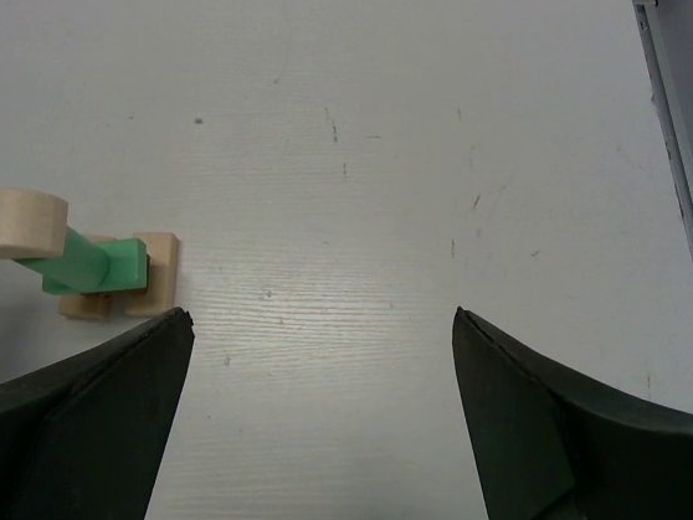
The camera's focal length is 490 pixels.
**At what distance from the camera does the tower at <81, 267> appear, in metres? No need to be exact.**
0.27 metres

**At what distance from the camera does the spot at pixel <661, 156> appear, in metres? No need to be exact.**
0.40 metres

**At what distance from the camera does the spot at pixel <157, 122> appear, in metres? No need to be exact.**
0.40 metres

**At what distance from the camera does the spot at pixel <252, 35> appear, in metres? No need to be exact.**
0.42 metres

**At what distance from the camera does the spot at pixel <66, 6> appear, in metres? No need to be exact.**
0.43 metres

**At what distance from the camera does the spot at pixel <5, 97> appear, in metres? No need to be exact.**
0.40 metres

